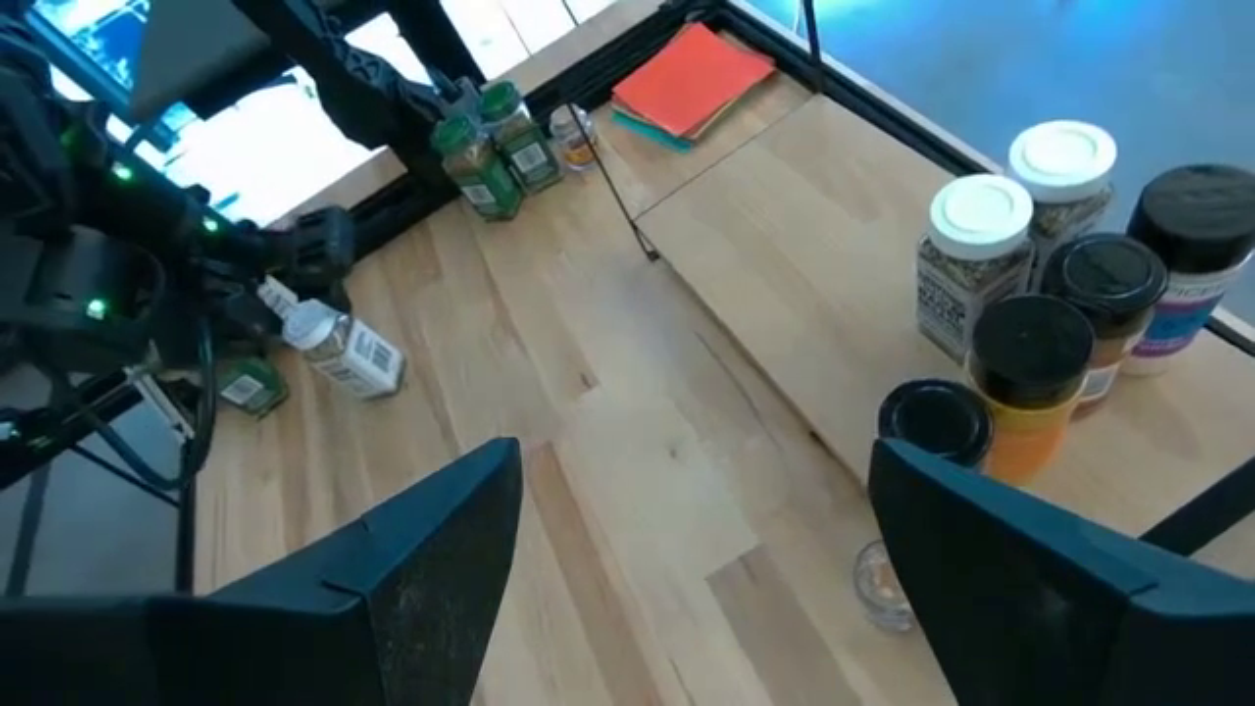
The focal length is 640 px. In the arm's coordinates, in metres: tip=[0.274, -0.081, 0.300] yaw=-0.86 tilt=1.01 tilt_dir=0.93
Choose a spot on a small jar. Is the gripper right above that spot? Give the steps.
Small jar: pixel (973, 257)
Spot straight below the gripper: (845, 693)
Offset right in the image ≈ 0.100 m
Offset up in the image ≈ 0.164 m
Image right, in the arm's axes = (cos(yaw), sin(yaw)) = (cos(-0.86), sin(-0.86)) = (0.652, -0.758)
Image up, in the arm's axes = (-sin(yaw), cos(yaw)) = (0.758, 0.652)
Move = offset right × image right + offset up × image up = 0.100 × (0.652, -0.758) + 0.164 × (0.758, 0.652) = (0.190, 0.031) m
New position = tip + move = (0.274, -0.081) + (0.190, 0.031) = (0.464, -0.050) m
Length of the move = √(0.190² + 0.031²) = 0.193 m
Lined up (within 0.02 m)? 0.193 ≥ 0.02, so no
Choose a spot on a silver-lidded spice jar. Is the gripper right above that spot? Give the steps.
Silver-lidded spice jar: pixel (1061, 159)
Spot straight below the gripper: (845, 693)
Offset right in the image ≈ 0.150 m
Offset up in the image ≈ 0.203 m
Image right, in the arm's axes = (cos(yaw), sin(yaw)) = (cos(-0.86), sin(-0.86)) = (0.652, -0.758)
Image up, in the arm's axes = (-sin(yaw), cos(yaw)) = (0.758, 0.652)
Move = offset right × image right + offset up × image up = 0.150 × (0.652, -0.758) + 0.203 × (0.758, 0.652) = (0.252, 0.019) m
New position = tip + move = (0.274, -0.081) + (0.252, 0.019) = (0.526, -0.062) m
Length of the move = √(0.252² + 0.019²) = 0.253 m
Lined up (within 0.02 m)? 0.253 ≥ 0.02, so no
